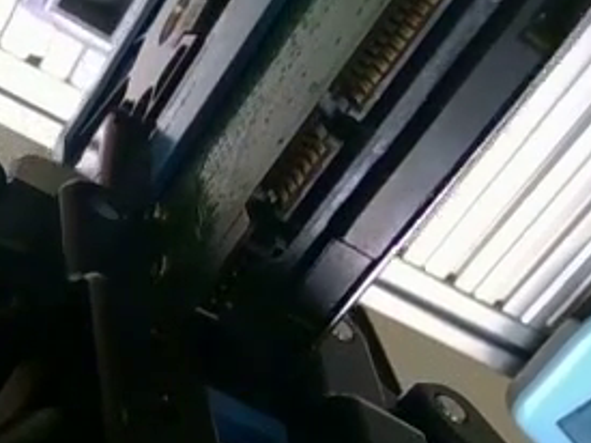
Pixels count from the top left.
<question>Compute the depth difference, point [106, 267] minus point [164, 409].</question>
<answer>2.1 cm</answer>
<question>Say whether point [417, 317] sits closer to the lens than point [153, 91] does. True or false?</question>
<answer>False</answer>
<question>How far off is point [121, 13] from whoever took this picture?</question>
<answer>40.1 cm</answer>
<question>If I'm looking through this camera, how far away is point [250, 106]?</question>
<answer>12.7 cm</answer>
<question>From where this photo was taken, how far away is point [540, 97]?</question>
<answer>47.8 cm</answer>
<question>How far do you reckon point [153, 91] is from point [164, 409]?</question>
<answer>9.0 cm</answer>
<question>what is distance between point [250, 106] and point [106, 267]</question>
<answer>3.6 cm</answer>
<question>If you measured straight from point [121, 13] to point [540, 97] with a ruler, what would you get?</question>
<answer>22.6 cm</answer>
